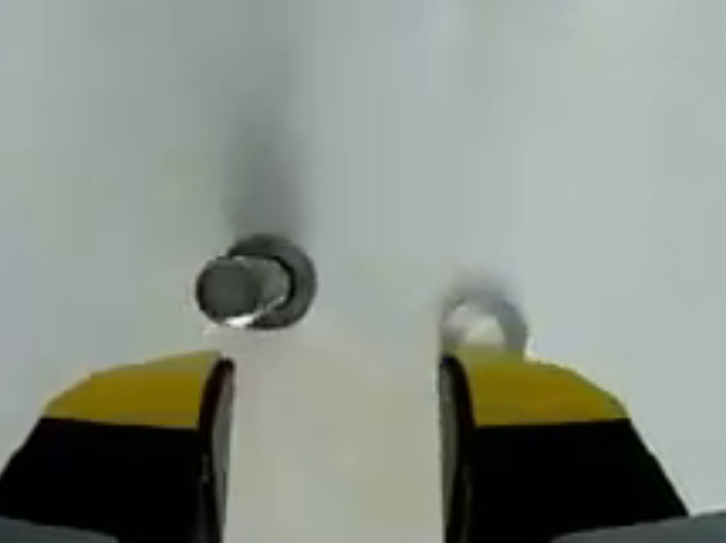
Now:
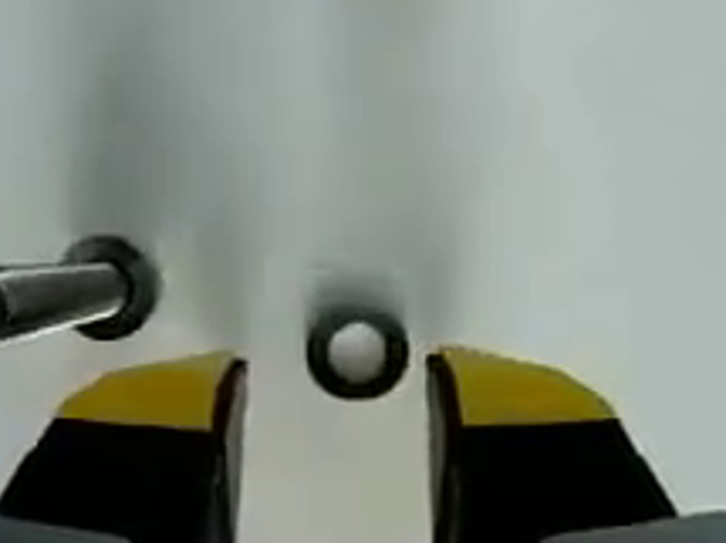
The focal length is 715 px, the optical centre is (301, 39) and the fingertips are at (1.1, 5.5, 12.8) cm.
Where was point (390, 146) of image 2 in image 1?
[512, 171]
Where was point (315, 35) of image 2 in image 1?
[450, 67]
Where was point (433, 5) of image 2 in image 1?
[555, 47]
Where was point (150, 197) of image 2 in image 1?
[292, 214]
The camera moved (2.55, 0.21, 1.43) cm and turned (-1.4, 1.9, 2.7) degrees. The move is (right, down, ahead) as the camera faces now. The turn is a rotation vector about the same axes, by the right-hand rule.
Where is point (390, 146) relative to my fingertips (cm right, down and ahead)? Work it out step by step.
In image 1: (512, 171)
Lens distortion: too large to triangulate
Depth by eye ≈ 13.8 cm
Right of the camera = (x - centre x) · depth / focal length = (390 - 301) · 13.8 / 715 = 1.7 cm
Down from the camera = (y - centre y) · depth / focal length = (146 - 39) · 13.8 / 715 = 2.1 cm
Offset = (right, down, depth) - fingertips = (1.7, 2.1, 13.8) - (1.1, 5.5, 12.8) = (0.6, -3.4, 1.0) cm
Between the fingers? no
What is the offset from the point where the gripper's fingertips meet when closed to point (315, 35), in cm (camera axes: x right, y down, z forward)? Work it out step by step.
In image 1: (450, 67)
Lens distortion: small
With the camera's turn undone = (450, 67) rotated by (1.4, -1.9, -2.7) degrees = (426, 43)
Shift in x = 426 - 315 = 111 px
Pixels from centre = 426 - 301 = 125 px
Depth = (focal length · move right - pixels from centre · move ahead) / shift = (715 · 2.55 - 125 · 1.43) / 111 = (1823.25 - 178.75) / 111 = 1644.5 / 111 = 14.8 cm
Right of the camera = (x - centre x) · depth / focal length = (315 - 301) · 14.8 / 715 = 0.3 cm
Down from the camera = (y - centre y) · depth / focal length = (35 - 39) · 14.8 / 715 = -0.1 cm
Offset = (right, down, depth) - fingertips = (0.3, -0.1, 14.8) - (1.1, 5.5, 12.8) = (-0.8, -5.6, 2.0) cm
Between the fingers? no
